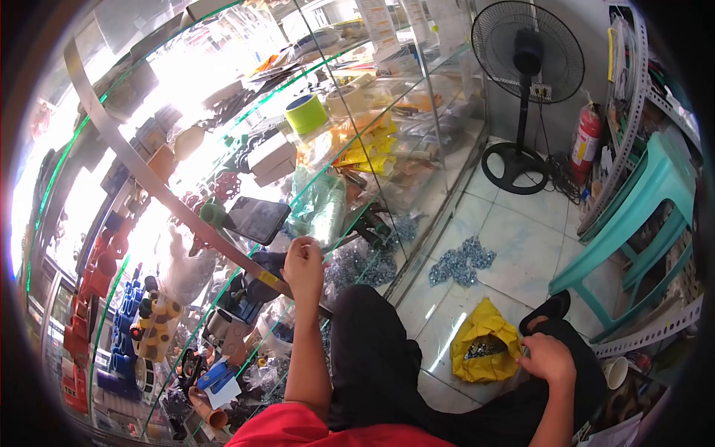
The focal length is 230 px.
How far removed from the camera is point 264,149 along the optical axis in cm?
42.1

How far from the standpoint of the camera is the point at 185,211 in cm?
22.9

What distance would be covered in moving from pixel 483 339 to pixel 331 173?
764 mm

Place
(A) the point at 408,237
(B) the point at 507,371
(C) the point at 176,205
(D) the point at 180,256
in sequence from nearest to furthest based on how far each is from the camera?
1. (C) the point at 176,205
2. (D) the point at 180,256
3. (B) the point at 507,371
4. (A) the point at 408,237

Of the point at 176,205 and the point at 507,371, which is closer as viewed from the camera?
the point at 176,205

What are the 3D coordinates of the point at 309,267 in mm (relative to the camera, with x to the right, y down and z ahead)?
(-95, 69, 382)

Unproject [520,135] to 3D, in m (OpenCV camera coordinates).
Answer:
(0.762, -0.449, 0.856)

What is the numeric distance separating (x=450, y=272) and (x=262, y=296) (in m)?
0.697

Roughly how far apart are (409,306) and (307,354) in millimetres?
568

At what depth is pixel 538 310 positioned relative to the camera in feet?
1.934

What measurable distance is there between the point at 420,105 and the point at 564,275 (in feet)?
2.807

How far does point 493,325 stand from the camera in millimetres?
547

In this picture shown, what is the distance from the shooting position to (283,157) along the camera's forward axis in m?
0.415

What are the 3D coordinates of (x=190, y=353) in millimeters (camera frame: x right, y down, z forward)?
(-489, 356, 426)

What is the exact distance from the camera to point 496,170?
106.8cm

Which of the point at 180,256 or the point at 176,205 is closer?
the point at 176,205

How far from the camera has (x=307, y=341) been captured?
364mm

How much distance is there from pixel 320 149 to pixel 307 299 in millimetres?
443

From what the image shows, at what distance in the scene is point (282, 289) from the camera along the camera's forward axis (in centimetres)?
40.8

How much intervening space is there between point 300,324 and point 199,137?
353mm

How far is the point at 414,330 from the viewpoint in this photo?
0.783m

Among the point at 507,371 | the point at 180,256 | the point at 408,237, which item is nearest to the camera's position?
the point at 180,256

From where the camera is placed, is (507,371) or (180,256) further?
(507,371)
